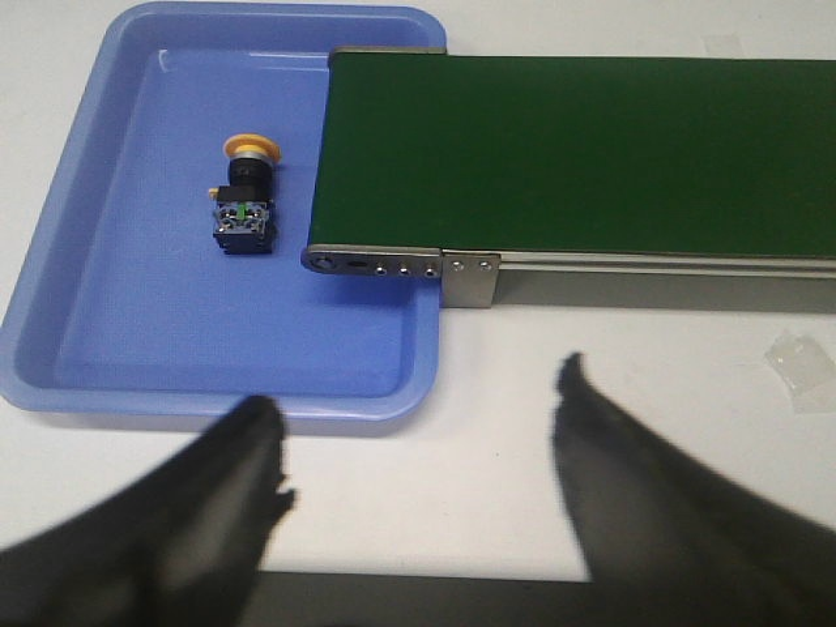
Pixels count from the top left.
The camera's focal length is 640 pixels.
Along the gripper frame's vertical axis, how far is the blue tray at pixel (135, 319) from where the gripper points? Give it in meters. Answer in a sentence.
Go 0.093 m down.
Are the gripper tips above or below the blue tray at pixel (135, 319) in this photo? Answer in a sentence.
The gripper tips appear below the blue tray at pixel (135, 319) in the photo.
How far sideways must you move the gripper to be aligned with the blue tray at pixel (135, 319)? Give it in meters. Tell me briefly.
0.178 m left, roughly.
